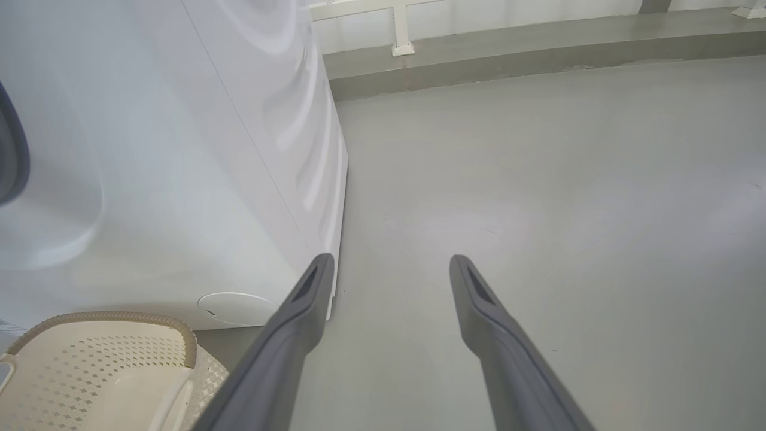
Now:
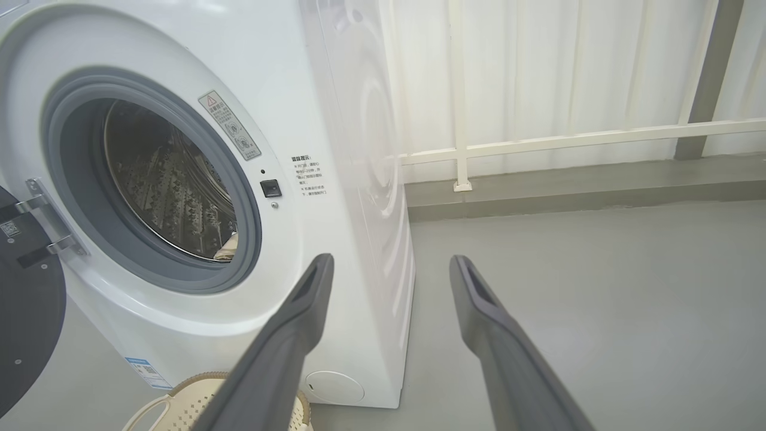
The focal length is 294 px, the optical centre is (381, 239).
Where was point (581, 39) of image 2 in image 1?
out of view
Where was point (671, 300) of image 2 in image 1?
[631, 169]
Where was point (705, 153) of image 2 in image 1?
[671, 7]
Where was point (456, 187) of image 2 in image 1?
[395, 50]
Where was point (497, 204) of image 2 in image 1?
[444, 70]
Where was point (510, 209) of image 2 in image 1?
[458, 76]
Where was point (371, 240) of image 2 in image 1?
[227, 79]
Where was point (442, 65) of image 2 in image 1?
out of view
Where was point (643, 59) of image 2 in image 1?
out of view
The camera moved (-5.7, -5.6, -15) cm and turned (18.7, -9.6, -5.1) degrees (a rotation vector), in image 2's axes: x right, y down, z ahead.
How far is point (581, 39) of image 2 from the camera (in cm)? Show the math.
In image 1: out of view, so can't triangulate
Depth by eye ≈ 97.3 cm
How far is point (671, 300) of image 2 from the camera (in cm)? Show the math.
In image 1: (631, 169)
Lens distortion: too large to triangulate
Depth by eye ≈ 67.4 cm
